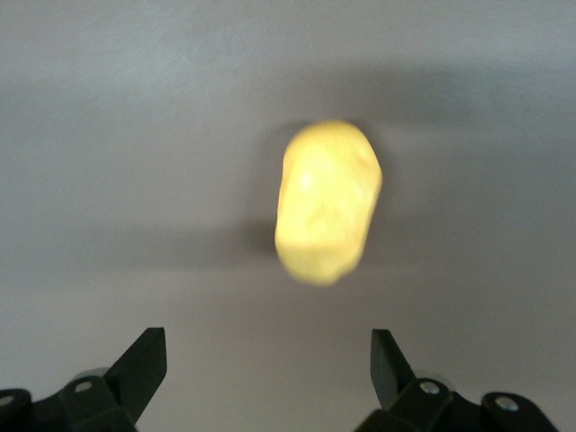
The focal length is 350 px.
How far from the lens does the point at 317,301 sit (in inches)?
10.26

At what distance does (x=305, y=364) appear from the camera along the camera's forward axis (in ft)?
0.925

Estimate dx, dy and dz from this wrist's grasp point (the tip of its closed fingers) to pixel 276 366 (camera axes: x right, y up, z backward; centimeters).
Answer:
(-0.1, -5.8, -12.0)

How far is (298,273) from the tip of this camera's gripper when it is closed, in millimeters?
57

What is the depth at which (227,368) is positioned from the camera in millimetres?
287

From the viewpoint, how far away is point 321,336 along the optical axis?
10.70 inches

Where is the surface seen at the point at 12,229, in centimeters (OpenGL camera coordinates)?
(-20.1, -0.7, -24.9)

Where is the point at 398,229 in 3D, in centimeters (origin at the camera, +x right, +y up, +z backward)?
(7.3, -0.6, -23.8)

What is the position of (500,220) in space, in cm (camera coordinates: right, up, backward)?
(14.1, 0.0, -23.3)

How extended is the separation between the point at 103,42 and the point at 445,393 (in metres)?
0.242

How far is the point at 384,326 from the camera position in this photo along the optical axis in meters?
0.266

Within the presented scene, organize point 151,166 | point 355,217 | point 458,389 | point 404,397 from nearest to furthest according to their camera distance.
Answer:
point 404,397
point 355,217
point 151,166
point 458,389

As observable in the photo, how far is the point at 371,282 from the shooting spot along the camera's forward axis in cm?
25.3

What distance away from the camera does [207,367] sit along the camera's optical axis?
28.7 cm

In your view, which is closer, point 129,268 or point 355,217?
point 355,217

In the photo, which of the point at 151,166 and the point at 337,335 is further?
the point at 337,335

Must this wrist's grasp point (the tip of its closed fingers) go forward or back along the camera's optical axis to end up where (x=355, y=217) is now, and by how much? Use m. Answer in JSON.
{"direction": "forward", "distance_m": 0.032}

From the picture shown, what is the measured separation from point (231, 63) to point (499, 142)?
171mm

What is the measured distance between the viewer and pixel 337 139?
0.190 meters

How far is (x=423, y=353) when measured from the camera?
27.4 cm

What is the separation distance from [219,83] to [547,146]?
20.6 centimetres

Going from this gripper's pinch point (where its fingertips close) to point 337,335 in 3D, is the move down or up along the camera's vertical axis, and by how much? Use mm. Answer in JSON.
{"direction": "down", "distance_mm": 28}

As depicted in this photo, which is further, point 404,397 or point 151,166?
point 151,166

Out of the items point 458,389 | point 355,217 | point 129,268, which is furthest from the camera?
point 458,389

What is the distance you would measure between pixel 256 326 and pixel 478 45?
237mm

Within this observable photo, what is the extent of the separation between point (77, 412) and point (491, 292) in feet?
0.848

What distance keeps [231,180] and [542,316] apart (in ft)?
0.815
